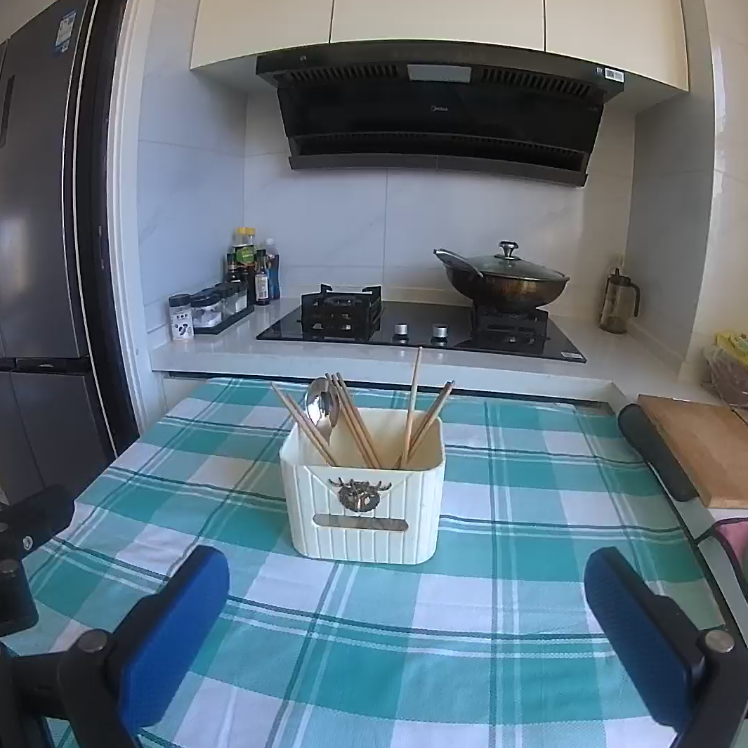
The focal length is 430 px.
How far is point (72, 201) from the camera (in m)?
0.650
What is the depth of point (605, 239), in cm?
119.5
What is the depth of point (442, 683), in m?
0.323
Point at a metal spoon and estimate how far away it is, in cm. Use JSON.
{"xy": [320, 402], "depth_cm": 48.8}
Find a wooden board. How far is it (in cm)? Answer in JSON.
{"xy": [734, 472], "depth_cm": 47.7}
